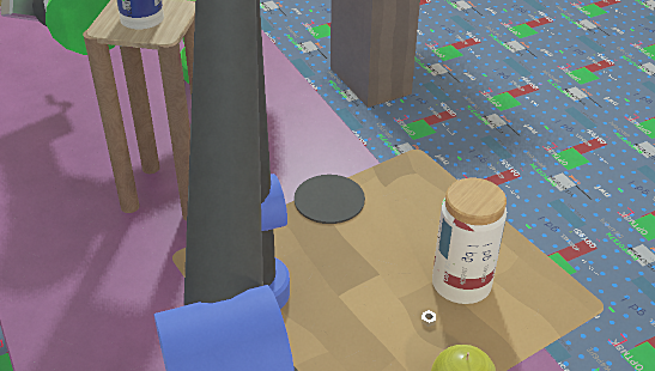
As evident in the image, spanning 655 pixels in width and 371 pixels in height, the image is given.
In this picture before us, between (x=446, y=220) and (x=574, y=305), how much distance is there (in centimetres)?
21.1

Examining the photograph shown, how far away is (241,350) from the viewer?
44.2cm

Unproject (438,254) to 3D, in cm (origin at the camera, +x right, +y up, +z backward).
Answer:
(13.4, -8.3, -99.1)

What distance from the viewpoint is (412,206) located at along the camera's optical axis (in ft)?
3.774

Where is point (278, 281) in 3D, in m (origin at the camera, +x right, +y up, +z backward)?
(-0.059, -0.116, -0.996)

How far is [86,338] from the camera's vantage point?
0.975 metres

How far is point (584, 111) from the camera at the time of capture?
259.9cm

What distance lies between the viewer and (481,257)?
3.145ft

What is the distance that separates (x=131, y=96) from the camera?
3.646 ft

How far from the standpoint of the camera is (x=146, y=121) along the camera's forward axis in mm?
1140

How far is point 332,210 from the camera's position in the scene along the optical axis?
3.733 feet

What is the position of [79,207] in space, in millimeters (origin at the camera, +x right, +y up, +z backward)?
(-343, -31, -1144)

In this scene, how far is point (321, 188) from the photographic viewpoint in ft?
3.843

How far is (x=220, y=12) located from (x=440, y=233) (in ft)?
1.529
